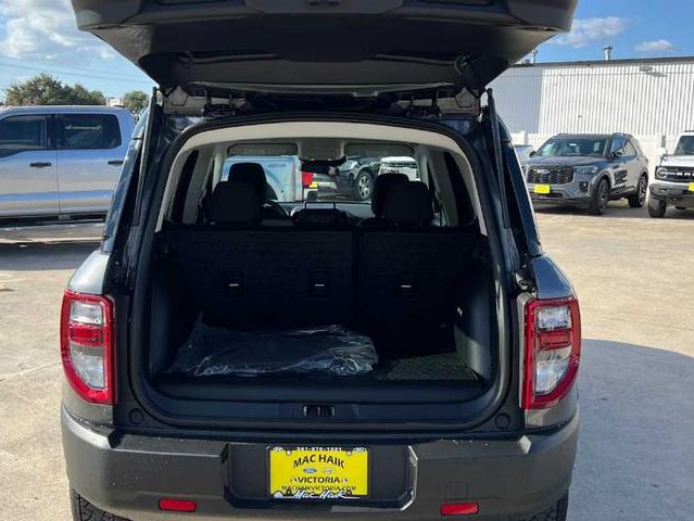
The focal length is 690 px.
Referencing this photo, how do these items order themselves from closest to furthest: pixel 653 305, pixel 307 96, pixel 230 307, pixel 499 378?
1. pixel 499 378
2. pixel 307 96
3. pixel 230 307
4. pixel 653 305

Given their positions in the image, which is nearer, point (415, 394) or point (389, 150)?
point (415, 394)

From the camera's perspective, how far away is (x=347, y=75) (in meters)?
2.70

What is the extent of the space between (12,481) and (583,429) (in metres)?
3.03

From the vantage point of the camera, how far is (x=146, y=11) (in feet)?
6.78

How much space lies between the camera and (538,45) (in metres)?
2.49

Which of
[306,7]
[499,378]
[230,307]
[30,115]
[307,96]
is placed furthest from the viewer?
[30,115]

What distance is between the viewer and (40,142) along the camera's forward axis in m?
9.12

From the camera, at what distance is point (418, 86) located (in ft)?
9.16

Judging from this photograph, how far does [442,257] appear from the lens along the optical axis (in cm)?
343

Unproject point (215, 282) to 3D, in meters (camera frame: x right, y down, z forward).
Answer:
(-0.67, 0.11, 3.47)

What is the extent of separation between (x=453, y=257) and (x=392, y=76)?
3.46ft

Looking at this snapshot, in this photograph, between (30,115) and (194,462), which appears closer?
(194,462)

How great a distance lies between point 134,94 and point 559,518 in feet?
207

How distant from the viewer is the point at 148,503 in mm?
2271

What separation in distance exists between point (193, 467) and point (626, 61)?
25941 millimetres

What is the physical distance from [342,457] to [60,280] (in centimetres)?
630

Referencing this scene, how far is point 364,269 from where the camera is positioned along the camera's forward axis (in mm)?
3494

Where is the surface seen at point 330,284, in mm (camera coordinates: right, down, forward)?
(-85, 124, 3528)

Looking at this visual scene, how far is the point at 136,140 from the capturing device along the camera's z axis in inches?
105

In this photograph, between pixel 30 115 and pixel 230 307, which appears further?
pixel 30 115

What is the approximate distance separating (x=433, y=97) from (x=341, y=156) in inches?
52.5

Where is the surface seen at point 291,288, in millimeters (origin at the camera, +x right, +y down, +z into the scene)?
(-284, 141, 3524)
